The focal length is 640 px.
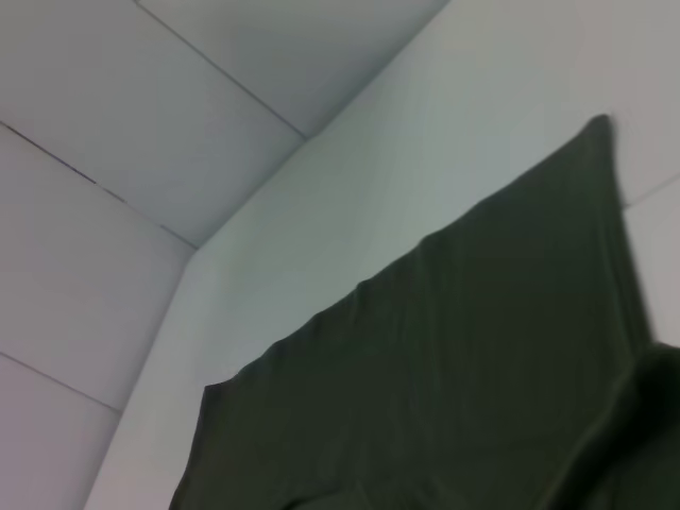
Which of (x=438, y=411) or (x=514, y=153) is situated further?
(x=514, y=153)

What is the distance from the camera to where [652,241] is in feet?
1.130

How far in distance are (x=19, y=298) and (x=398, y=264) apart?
29.81 inches

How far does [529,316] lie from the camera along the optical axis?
387 millimetres

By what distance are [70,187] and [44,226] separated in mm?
104

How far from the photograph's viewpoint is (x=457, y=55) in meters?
0.734

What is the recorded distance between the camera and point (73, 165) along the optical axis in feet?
3.987

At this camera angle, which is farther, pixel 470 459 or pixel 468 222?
pixel 468 222

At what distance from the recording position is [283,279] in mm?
783

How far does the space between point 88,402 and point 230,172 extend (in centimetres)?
45.2

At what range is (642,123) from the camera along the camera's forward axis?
406 mm

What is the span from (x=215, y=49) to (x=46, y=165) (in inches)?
17.21

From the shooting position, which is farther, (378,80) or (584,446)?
(378,80)

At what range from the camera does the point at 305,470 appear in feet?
1.624

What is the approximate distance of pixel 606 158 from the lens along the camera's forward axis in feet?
1.364

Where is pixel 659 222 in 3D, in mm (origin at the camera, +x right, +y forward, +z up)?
(168, 348, 18)

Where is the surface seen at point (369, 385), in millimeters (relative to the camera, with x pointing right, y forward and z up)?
(17, 490, -98)

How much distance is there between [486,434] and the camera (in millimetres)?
361

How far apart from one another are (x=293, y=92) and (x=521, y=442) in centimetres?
77.5

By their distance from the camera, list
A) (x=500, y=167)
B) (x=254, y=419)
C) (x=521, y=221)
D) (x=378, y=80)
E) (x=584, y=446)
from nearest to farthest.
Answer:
(x=584, y=446) < (x=521, y=221) < (x=500, y=167) < (x=254, y=419) < (x=378, y=80)

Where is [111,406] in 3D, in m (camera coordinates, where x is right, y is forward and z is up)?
(-0.386, 1.064, -0.246)

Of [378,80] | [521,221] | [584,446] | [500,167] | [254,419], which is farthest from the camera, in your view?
[378,80]

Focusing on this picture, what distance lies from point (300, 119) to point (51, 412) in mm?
599
